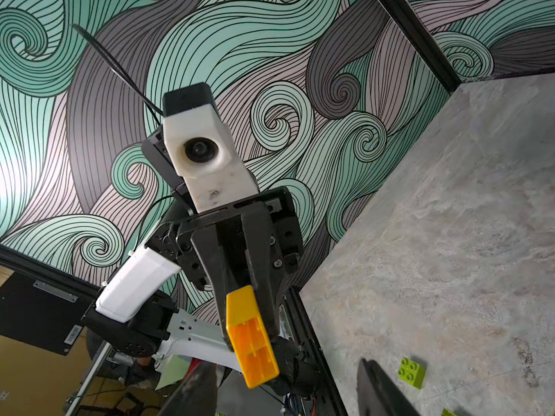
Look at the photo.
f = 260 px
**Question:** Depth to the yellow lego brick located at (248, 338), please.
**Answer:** roughly 131 millimeters

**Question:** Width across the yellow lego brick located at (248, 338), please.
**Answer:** roughly 17 millimeters

